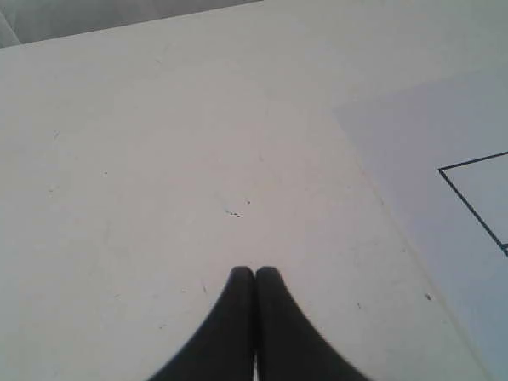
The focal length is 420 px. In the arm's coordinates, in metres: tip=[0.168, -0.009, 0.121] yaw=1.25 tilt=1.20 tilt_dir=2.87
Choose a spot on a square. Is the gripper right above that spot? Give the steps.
Square: pixel (484, 200)
Spot straight below the gripper: below the image
Gap right in the image ≈ 0.148 m
Gap up in the image ≈ 0.146 m
Image right, in the arm's axes = (cos(yaw), sin(yaw)) = (cos(1.25), sin(1.25)) = (0.315, 0.949)
Image up, in the arm's axes = (-sin(yaw), cos(yaw)) = (-0.949, 0.315)
Move = gap right × image right + gap up × image up = 0.148 × (0.315, 0.949) + 0.146 × (-0.949, 0.315) = (-0.092, 0.186) m
New position = tip + move = (0.168, -0.009) + (-0.092, 0.186) = (0.076, 0.177) m
Distance to move = √((-0.092)² + 0.186²) = 0.208 m
Lined up (within 0.02 m)? 0.208 ≥ 0.02, so no
